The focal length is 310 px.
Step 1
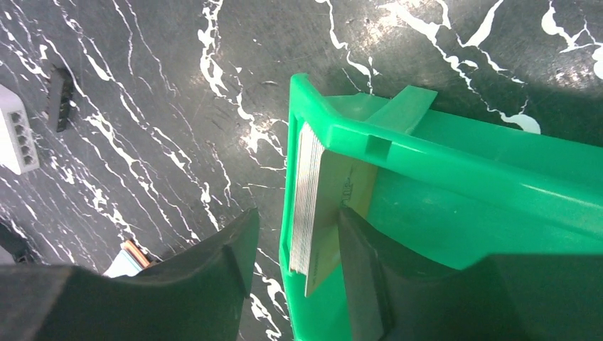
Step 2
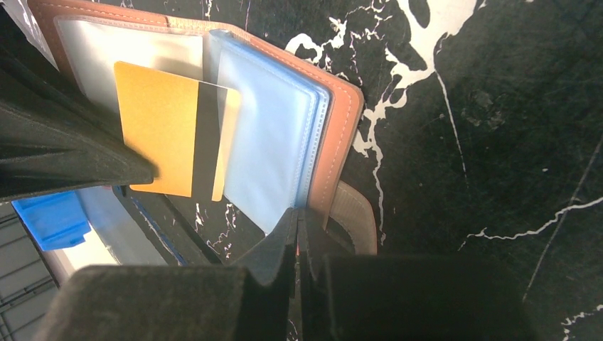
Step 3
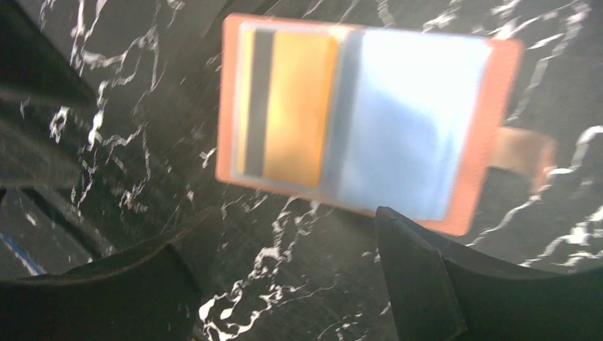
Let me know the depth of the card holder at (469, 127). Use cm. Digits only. 16.4
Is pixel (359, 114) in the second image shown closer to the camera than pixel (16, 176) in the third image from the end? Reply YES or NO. YES
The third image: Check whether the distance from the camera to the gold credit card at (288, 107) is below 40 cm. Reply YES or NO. YES
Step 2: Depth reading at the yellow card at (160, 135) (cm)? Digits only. 15.9
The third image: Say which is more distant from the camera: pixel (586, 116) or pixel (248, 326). pixel (248, 326)
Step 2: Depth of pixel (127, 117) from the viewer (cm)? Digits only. 14.9
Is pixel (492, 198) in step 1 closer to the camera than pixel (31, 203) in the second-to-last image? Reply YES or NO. YES
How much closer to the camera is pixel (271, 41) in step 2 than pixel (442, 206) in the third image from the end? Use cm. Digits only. 3.8
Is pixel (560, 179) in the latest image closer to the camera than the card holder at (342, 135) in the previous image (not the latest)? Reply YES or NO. NO
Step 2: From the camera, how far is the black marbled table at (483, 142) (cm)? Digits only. 8.7
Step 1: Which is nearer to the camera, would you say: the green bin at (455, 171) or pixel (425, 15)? green bin at (455, 171)
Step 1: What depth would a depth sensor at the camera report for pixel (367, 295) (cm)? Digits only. 7.9
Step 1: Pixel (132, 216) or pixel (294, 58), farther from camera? pixel (132, 216)
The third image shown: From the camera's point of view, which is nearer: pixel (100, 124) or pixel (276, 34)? pixel (276, 34)
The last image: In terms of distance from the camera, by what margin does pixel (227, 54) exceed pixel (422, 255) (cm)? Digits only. 10.1
